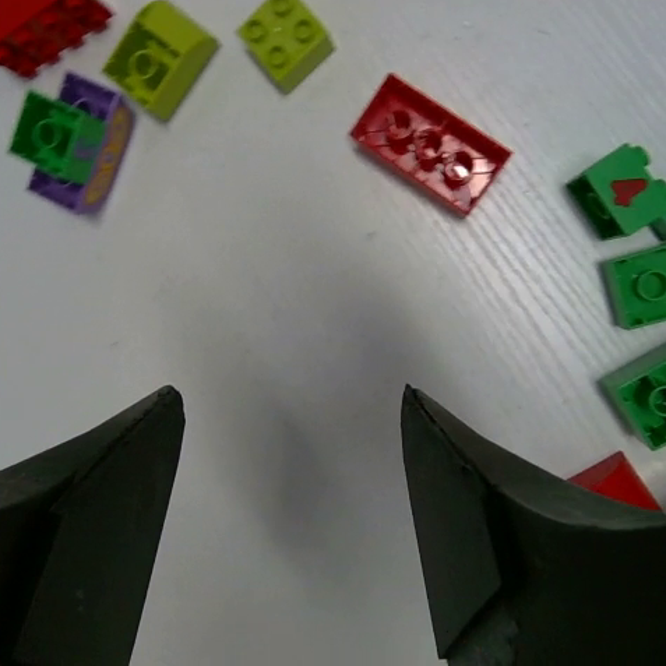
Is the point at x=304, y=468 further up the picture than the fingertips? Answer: No.
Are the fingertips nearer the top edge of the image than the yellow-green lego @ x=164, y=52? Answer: No.
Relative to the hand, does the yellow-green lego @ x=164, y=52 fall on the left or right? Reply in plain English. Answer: Aligning the TCP with the yellow-green lego @ x=164, y=52 requires a shift to the left.
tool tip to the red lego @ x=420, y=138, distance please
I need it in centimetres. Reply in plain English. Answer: The distance separating the red lego @ x=420, y=138 from the fingertips is 14.5 centimeters.
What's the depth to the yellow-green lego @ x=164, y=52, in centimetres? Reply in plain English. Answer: From the lens, the yellow-green lego @ x=164, y=52 is about 26.2 centimeters away.
